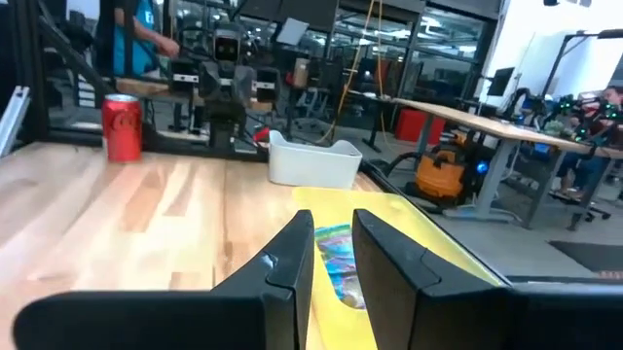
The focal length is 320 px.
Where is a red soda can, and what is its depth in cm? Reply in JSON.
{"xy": [122, 112], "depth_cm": 56.5}
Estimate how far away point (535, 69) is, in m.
4.350
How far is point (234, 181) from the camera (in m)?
0.623
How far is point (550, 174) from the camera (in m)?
2.809
